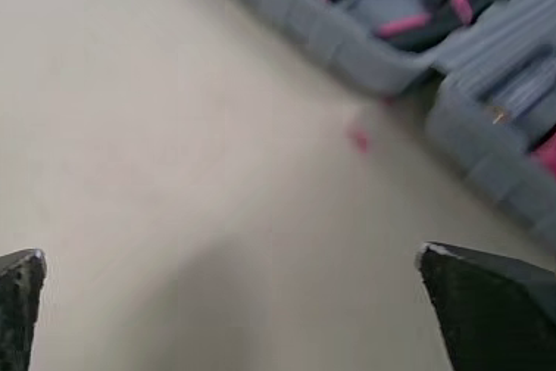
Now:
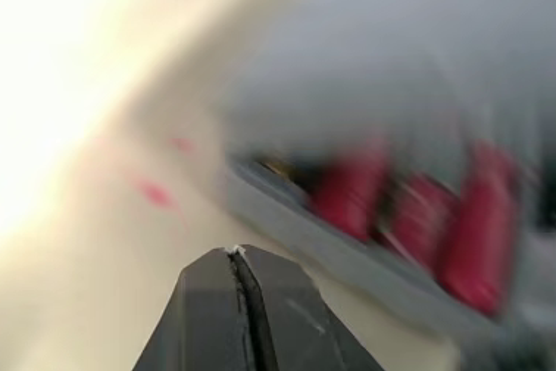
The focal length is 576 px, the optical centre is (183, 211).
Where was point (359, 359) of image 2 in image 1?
on the gripper
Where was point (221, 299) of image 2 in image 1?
on the gripper
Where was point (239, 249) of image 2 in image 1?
on the gripper
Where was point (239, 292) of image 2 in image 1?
on the gripper
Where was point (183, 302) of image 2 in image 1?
on the gripper
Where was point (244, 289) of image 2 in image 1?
on the gripper
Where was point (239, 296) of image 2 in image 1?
on the gripper
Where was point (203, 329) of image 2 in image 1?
on the gripper
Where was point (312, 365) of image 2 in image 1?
on the gripper
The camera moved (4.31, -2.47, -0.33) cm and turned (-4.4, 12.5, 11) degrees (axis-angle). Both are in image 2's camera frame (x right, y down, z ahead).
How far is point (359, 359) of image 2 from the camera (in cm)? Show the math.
Match in image 1: it moves with the camera, so can't triangulate
Depth ≈ 6.7 cm
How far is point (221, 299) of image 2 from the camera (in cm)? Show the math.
Match in image 1: it moves with the camera, so can't triangulate
Depth ≈ 7.3 cm
